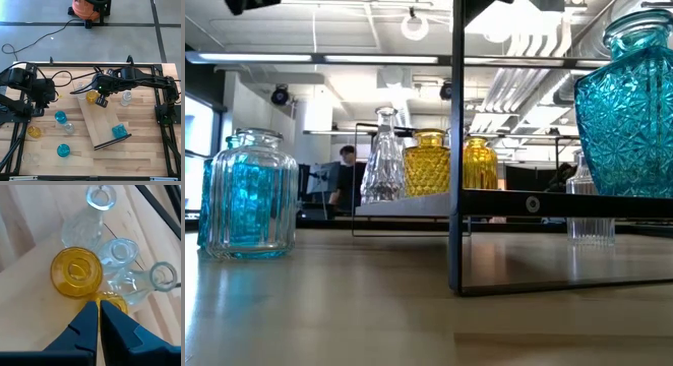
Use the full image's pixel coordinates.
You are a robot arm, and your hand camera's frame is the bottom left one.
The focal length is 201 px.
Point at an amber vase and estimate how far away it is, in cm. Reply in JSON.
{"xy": [77, 273], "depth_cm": 25.7}
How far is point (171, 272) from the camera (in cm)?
24.0
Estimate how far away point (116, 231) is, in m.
0.425
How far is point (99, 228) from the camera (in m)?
0.289
